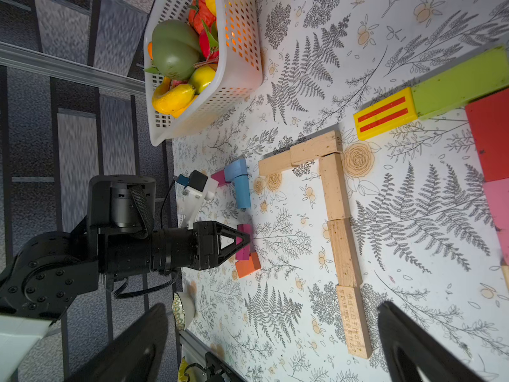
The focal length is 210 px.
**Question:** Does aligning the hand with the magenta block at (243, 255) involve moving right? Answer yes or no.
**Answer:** no

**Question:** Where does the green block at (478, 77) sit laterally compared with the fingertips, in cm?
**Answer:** 16.3 centimeters right to line up with the green block at (478, 77).

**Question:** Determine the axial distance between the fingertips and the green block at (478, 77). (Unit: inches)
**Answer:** About 5.1 inches along the axis.

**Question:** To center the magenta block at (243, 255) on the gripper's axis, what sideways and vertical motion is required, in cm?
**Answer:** The alignment correction needed for the magenta block at (243, 255) in the gripper's own frame is 5.4 centimeters left and 19.3 centimeters down.

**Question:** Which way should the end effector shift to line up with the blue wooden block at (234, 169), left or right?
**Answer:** Should be left.

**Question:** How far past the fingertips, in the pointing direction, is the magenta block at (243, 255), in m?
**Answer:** Around 0.250 meters forward.

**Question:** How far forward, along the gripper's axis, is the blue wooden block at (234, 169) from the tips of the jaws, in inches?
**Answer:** Approximately 13.3 inches.

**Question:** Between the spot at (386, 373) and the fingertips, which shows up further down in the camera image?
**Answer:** The spot at (386, 373) is further down in the camera image.

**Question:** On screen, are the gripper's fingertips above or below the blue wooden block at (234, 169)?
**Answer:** In the image, the gripper's fingertips are below the blue wooden block at (234, 169).

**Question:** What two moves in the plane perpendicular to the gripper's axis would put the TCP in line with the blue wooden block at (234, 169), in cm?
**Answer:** Aligning the claw with the blue wooden block at (234, 169) in the gripper frame takes 7.5 centimeters left and 6.3 centimeters down.

